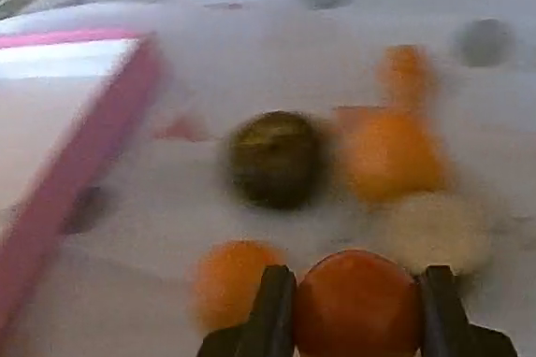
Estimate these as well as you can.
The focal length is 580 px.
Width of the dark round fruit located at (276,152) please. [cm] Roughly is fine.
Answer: 4 cm
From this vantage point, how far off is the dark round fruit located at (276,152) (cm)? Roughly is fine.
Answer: 23 cm
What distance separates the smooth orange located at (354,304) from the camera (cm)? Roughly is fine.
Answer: 11 cm
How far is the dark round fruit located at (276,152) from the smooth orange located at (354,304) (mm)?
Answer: 126 mm
